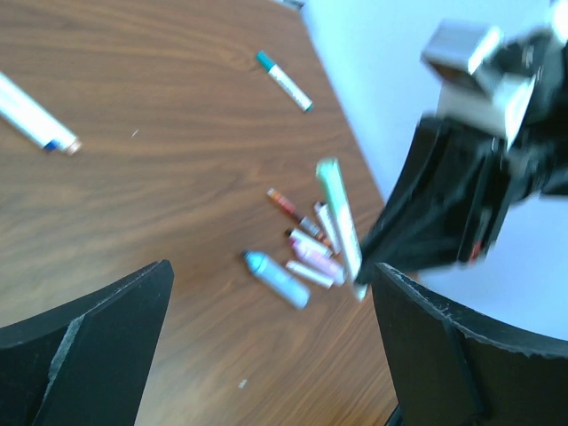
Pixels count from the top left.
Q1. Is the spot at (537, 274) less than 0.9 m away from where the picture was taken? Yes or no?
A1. yes

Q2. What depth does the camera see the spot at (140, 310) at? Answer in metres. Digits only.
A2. 0.118

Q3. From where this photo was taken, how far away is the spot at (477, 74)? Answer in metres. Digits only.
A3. 0.191

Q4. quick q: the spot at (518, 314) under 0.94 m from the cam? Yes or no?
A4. yes

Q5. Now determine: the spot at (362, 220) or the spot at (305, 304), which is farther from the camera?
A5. spot at (362, 220)

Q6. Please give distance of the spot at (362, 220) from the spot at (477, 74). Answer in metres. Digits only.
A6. 0.410

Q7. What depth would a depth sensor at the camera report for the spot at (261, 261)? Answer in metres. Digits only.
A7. 0.386

